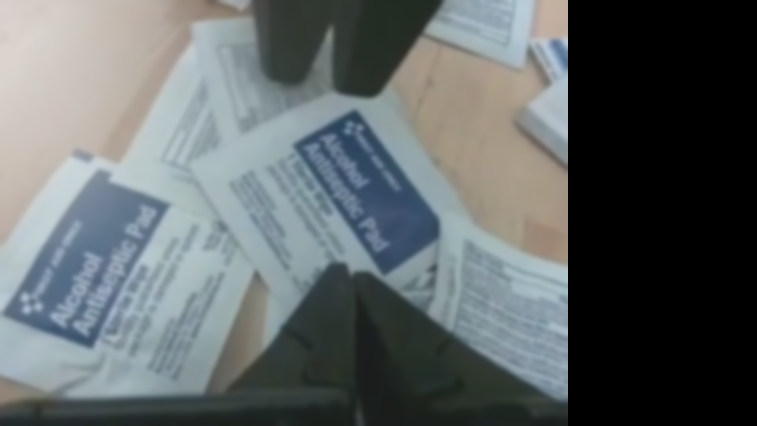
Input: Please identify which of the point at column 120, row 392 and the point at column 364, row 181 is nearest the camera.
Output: the point at column 120, row 392
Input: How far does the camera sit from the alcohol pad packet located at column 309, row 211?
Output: 4.8 in
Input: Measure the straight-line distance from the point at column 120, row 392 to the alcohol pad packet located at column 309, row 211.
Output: 2.2 in
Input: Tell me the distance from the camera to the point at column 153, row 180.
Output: 4.8 in
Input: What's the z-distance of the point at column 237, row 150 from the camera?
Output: 5.0 in
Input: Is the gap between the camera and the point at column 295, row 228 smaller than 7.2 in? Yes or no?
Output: yes
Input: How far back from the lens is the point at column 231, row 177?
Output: 4.9 in
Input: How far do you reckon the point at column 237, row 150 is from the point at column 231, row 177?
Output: 0.3 in
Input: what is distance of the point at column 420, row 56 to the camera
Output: 5.9 in
